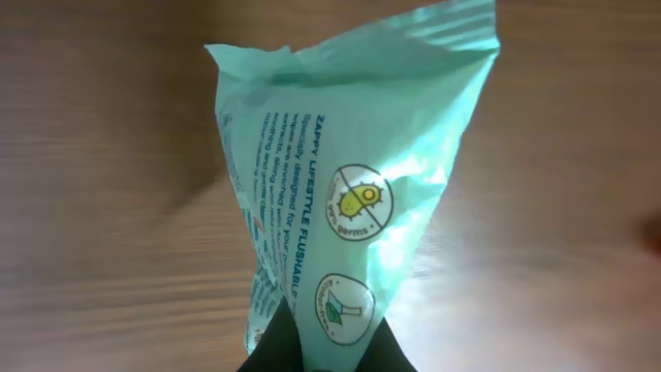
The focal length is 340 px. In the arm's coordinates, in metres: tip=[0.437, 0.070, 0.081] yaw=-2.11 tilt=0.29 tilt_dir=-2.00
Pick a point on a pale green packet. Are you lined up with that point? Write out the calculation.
Pale green packet: at (345, 199)
Where the gripper would land: (278, 186)
Error right in the image ~ -0.002 m
Error up in the image ~ 0.043 m, ignoring height (the point only appears below the landing spot because of the viewpoint)
Image right, in the arm's axes = (cos(yaw), sin(yaw)) = (cos(-2.11), sin(-2.11)) = (-0.513, -0.858)
Image up, in the arm's axes = (-sin(yaw), cos(yaw)) = (0.858, -0.513)
Move = error right * image right + error up * image up = -0.002 * (-0.513, -0.858) + 0.043 * (0.858, -0.513) = (0.038, -0.020) m
Target = tip + move = (0.437, 0.070) + (0.038, -0.020) = (0.475, 0.050) m
Length of the move = sqrt(0.038**2 + (-0.020)**2) = 0.043 m
Lined up (within 0.02 m)? 0.043 >= 0.02, so no
